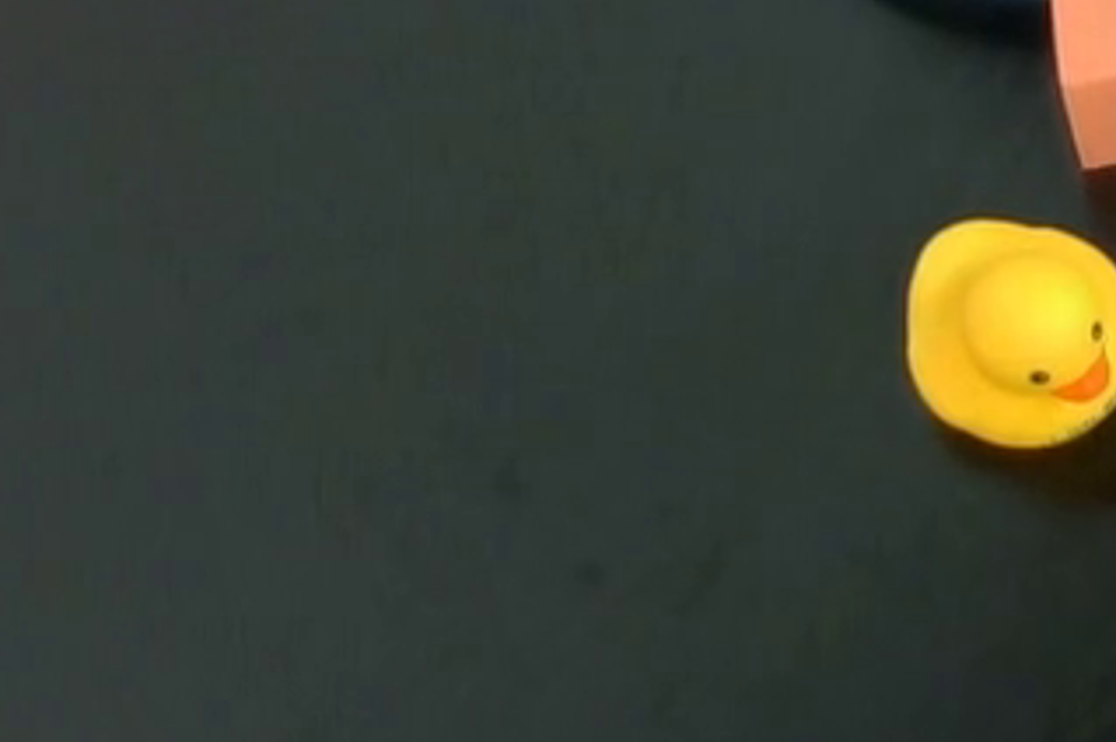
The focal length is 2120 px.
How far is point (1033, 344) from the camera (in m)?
0.444
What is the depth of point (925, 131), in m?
0.516
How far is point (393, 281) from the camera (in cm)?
53.9
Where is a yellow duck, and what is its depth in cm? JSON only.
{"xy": [1023, 327], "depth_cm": 44.5}
